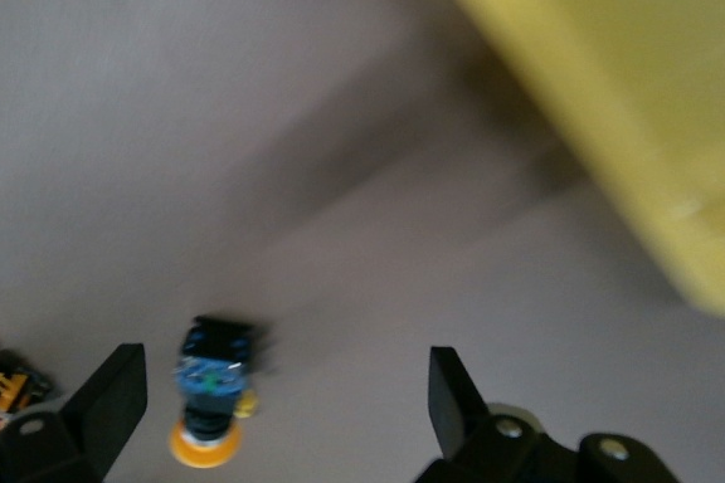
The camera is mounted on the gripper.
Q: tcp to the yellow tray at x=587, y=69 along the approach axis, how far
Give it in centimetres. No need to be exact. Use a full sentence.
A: Along where the gripper points, the separation between its tips and the yellow tray at x=587, y=69 is 4 centimetres.
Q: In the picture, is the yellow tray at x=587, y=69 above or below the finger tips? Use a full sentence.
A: In the picture, the yellow tray at x=587, y=69 is above the finger tips.
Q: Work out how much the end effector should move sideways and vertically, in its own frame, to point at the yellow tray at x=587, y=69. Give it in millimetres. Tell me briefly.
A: Go 118 millimetres right and 101 millimetres up.
